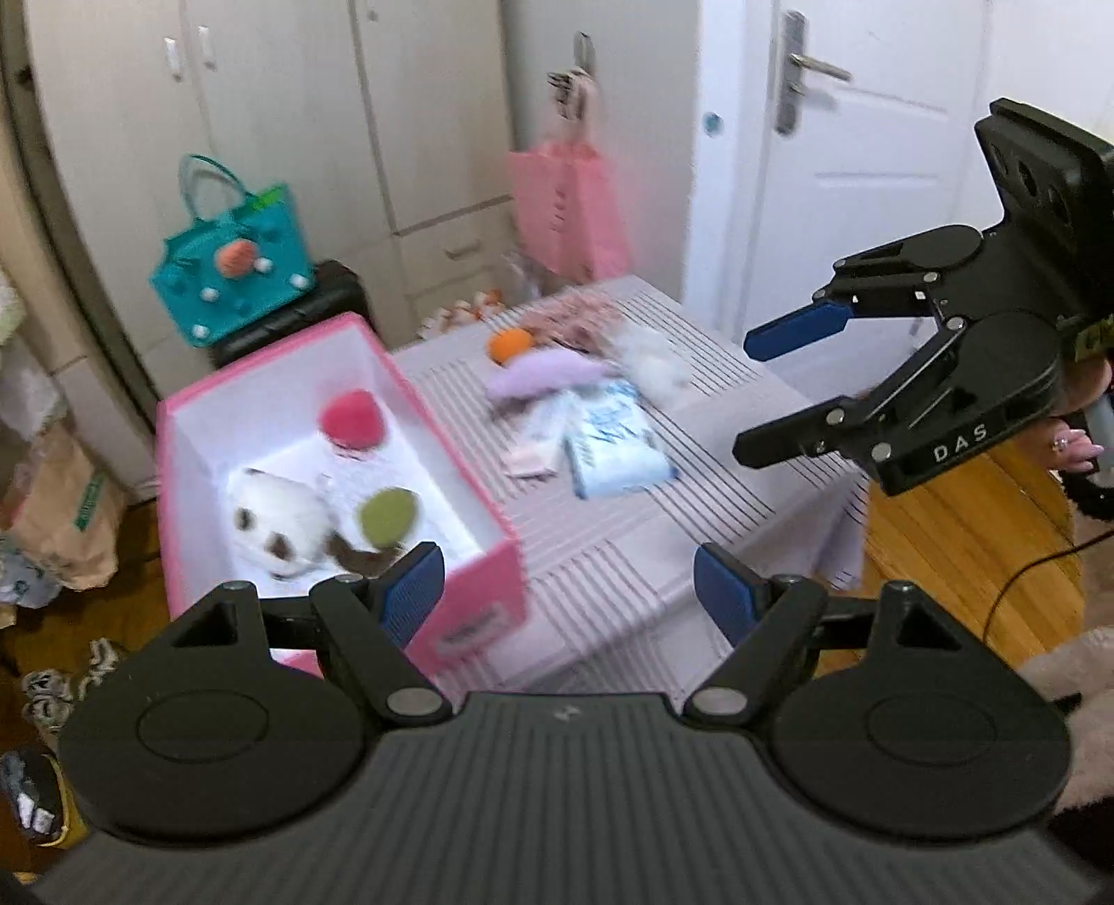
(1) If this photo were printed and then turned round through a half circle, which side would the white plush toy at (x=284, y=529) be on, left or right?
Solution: right
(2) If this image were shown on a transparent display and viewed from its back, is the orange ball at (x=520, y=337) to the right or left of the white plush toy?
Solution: left
